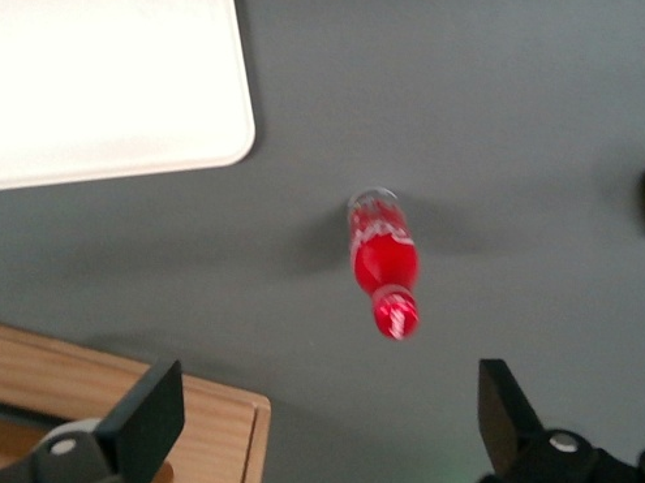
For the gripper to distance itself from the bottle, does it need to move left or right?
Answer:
left
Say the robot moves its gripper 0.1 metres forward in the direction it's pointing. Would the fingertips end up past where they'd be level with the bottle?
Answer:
no
